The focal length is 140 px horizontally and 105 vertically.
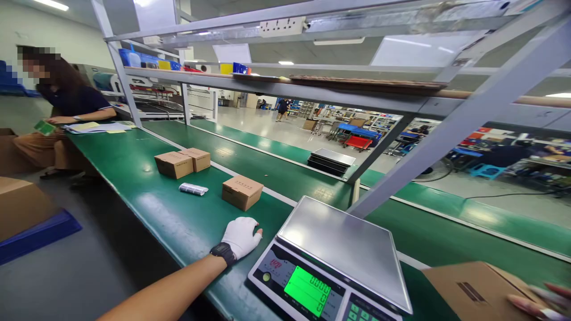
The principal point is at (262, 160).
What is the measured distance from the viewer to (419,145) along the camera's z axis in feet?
1.04

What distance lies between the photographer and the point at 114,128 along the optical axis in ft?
3.55

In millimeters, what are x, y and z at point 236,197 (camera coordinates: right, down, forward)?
(-93, 179, 507)

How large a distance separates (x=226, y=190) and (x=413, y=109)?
594 millimetres

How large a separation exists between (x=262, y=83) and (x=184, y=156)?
532mm

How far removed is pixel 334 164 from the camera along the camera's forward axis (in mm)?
915

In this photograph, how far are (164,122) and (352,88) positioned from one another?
6.456 feet

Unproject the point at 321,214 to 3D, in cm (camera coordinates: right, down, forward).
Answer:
(18.8, 22.6, 44.1)

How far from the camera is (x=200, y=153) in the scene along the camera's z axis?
0.72 m

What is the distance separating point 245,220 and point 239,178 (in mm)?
201

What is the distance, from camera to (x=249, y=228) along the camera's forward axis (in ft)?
1.37

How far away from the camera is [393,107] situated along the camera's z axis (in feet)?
1.06

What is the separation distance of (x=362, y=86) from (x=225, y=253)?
62.0 centimetres

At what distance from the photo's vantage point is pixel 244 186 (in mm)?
514

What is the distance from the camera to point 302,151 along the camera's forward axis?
241.97 inches

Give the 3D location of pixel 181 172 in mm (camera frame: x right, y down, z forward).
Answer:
(-376, 78, 654)

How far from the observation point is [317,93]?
1.296 feet
